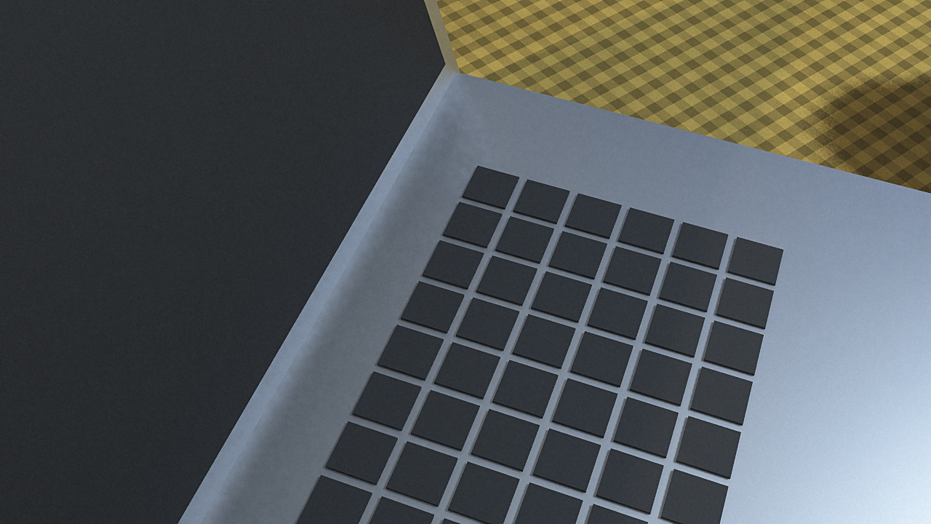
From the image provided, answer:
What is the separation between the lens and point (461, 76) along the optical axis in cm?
41.8

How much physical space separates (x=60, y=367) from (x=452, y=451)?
11.6 centimetres

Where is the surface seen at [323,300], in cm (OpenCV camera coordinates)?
(-4.6, 1.2, 34.5)

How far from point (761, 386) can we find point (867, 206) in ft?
0.300

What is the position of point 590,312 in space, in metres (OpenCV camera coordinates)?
(0.041, 0.016, 0.345)

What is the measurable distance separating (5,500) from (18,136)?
80 mm

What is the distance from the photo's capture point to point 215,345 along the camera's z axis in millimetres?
296

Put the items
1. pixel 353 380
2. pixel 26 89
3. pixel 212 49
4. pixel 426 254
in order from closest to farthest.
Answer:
pixel 26 89 → pixel 212 49 → pixel 353 380 → pixel 426 254

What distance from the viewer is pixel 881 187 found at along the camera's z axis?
1.257 feet

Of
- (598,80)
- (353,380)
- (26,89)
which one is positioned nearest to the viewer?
(26,89)

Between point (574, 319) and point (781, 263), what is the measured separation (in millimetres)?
76

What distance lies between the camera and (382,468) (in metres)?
0.308

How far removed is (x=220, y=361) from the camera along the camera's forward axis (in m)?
0.299

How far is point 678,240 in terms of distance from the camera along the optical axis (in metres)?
0.364

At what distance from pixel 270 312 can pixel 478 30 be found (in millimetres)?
189

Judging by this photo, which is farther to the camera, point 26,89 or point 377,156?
point 377,156

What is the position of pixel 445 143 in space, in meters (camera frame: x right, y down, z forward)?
(-0.007, -0.044, 0.394)

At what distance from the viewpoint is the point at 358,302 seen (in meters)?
0.347

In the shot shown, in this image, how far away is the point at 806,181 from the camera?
384 millimetres

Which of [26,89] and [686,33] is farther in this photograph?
[686,33]

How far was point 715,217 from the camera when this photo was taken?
0.372 metres

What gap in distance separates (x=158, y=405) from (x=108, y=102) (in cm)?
7.9

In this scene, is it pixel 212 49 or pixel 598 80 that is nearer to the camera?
pixel 212 49
